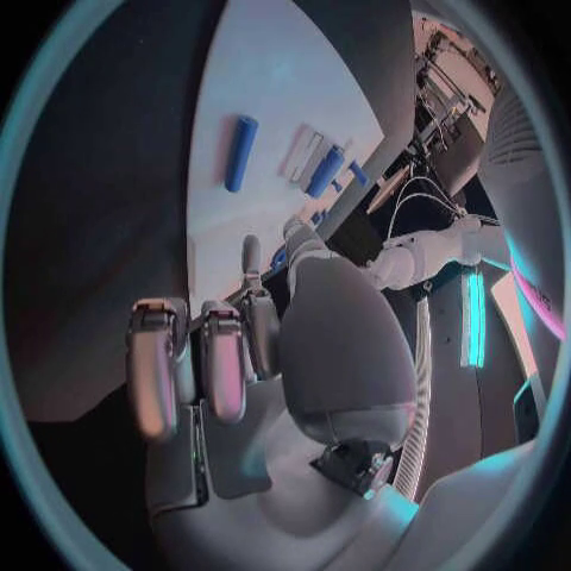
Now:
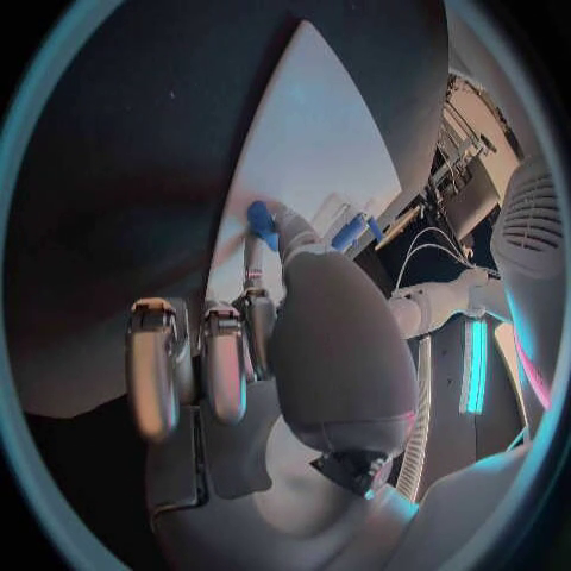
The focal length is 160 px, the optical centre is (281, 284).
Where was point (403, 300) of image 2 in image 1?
[395, 249]
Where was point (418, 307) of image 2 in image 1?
[410, 256]
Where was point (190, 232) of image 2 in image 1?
[162, 167]
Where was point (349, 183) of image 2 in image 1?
[320, 116]
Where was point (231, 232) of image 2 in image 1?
[201, 165]
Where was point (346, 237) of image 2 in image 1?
[325, 173]
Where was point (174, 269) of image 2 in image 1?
[149, 211]
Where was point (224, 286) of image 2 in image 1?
[203, 233]
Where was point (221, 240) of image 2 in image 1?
[193, 174]
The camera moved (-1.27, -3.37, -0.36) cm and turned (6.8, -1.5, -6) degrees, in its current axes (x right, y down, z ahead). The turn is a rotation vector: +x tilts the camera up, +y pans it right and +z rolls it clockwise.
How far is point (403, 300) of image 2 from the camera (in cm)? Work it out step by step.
Match in image 1: (395, 249)
Lens distortion: too large to triangulate
Depth ~ 33.3 cm
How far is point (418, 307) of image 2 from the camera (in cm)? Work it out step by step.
Match in image 1: (410, 256)
Lens distortion: too large to triangulate
Depth ~ 31.1 cm
